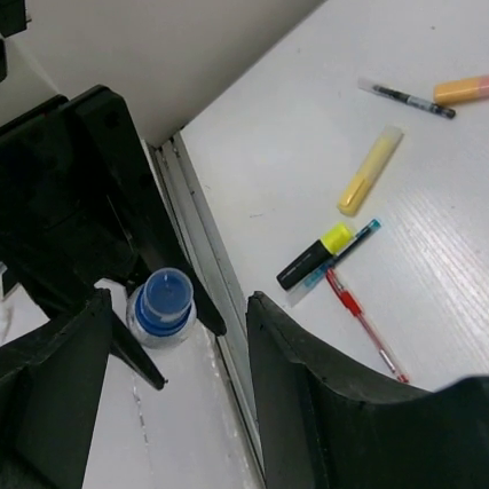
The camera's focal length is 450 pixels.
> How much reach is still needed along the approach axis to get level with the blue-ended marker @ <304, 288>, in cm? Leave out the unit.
22.9
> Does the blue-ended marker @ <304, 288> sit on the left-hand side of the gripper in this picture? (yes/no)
no
